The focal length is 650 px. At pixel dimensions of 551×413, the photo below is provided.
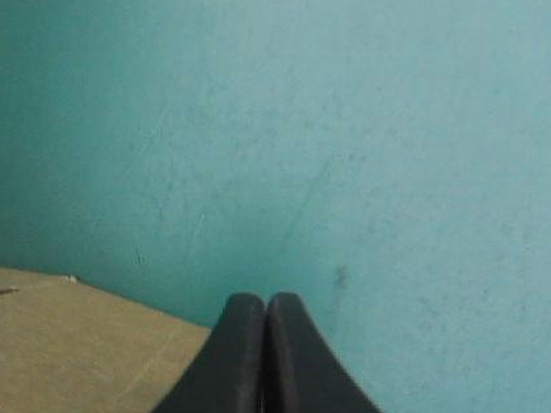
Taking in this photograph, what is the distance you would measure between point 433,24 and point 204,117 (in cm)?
12.2

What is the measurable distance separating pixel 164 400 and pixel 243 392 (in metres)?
0.010

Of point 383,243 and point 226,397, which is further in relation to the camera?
point 383,243

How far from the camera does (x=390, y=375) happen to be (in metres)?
0.307

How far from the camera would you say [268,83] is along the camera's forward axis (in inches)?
12.35

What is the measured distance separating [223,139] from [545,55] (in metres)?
0.163

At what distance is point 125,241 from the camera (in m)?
0.306

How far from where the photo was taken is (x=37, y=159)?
307 mm

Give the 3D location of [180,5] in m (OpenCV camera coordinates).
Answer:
(-0.047, -0.099, 0.314)

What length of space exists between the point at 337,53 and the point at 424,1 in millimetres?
51

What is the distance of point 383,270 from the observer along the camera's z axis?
310 millimetres

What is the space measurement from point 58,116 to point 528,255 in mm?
233

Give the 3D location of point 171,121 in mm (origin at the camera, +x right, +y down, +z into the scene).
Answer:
(-50, -41, 310)

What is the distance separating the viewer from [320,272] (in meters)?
0.309

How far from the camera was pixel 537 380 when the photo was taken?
31.0 centimetres

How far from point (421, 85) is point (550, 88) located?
0.062 meters

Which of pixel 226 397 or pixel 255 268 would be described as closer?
pixel 226 397

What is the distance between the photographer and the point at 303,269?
0.309m

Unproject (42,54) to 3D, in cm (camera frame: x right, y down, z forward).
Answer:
(-11.3, -7.4, 31.0)

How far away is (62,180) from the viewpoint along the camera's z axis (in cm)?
30.7

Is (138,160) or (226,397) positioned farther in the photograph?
(138,160)
